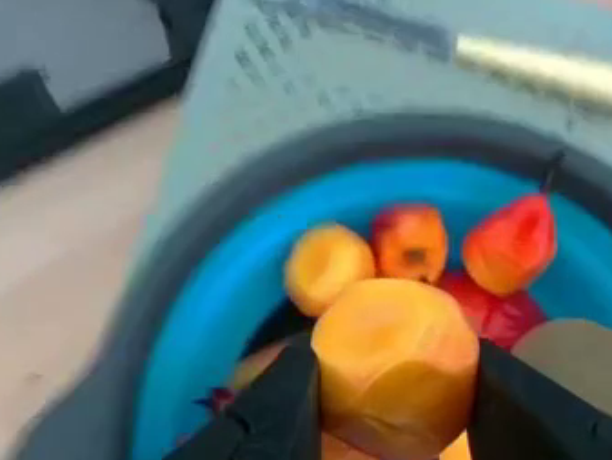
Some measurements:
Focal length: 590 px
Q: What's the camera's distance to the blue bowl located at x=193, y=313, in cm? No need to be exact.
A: 18
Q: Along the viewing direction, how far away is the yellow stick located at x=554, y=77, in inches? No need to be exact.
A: 11
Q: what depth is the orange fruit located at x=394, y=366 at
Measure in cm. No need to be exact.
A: 9
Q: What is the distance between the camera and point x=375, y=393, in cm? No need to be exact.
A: 9
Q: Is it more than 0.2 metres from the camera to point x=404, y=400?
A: No.
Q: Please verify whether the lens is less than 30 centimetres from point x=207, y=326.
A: Yes.
